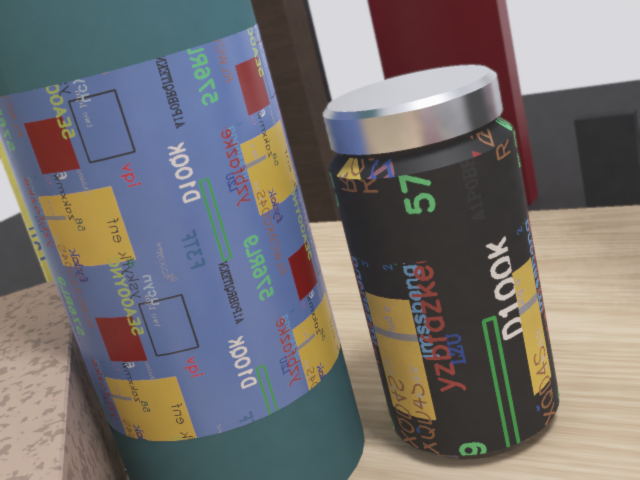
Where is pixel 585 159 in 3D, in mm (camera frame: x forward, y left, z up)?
(2656, -860, 261)

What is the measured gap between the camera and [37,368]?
0.277 m

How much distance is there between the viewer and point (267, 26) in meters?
2.083

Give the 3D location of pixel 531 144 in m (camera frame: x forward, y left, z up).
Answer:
(3.864, -0.997, 0.450)

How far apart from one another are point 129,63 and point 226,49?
30 mm

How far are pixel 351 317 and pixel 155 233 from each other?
19.1cm

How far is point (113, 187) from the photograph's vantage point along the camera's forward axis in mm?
231

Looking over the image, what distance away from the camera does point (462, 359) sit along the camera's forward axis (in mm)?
260

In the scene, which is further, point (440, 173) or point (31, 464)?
point (440, 173)

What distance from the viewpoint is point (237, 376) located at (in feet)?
0.832

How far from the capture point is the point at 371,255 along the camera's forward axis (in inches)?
10.23

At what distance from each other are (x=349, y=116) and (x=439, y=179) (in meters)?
0.033

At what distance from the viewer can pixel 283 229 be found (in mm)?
258

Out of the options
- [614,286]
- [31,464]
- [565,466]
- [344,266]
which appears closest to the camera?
[31,464]

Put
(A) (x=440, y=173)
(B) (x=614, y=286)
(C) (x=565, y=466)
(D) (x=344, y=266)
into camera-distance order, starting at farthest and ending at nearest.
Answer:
(D) (x=344, y=266)
(B) (x=614, y=286)
(C) (x=565, y=466)
(A) (x=440, y=173)

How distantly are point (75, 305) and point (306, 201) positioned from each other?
199.3 cm

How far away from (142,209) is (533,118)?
14.097 feet

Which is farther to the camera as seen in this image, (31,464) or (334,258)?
(334,258)

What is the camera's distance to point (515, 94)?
9.759 ft

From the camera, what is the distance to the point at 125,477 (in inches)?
12.56

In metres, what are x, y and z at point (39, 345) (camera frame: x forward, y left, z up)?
(0.297, 0.102, -0.038)

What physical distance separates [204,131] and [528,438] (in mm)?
147

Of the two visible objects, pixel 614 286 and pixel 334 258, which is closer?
pixel 614 286
